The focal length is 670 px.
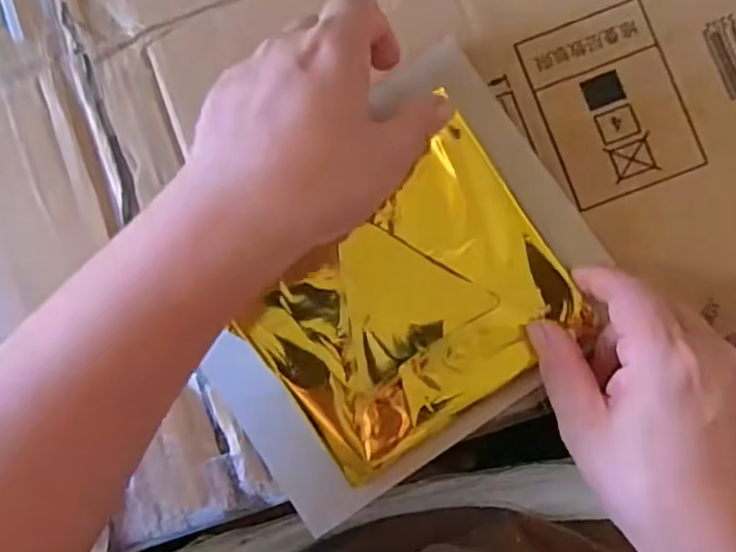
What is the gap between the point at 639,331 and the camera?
258 millimetres

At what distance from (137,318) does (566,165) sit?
216 millimetres

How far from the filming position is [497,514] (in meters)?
0.465

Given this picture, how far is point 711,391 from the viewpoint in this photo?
24.3cm

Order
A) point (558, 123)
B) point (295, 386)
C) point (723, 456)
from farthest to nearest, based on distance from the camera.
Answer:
point (558, 123) → point (295, 386) → point (723, 456)

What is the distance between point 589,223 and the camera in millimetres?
327

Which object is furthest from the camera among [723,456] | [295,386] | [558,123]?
[558,123]

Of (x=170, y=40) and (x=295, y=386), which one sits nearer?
(x=295, y=386)

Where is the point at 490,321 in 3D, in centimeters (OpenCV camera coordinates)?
(5.8, 2.3, 31.7)

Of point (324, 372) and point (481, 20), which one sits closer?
point (324, 372)

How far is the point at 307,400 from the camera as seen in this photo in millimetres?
306

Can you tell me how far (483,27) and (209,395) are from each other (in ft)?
0.744

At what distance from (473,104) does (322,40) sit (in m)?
0.102

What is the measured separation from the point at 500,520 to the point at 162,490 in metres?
0.247

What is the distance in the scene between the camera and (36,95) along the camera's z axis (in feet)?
1.182

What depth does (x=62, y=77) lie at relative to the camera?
36.2cm

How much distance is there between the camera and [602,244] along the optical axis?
0.324 meters

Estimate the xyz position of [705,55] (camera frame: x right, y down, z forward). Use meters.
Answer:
(0.164, -0.106, 0.337)

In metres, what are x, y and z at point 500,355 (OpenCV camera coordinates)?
(0.064, 0.039, 0.317)

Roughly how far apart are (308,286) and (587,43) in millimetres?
183

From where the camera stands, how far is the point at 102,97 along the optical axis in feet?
1.175

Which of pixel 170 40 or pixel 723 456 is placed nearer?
pixel 723 456

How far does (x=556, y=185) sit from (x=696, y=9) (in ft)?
0.364
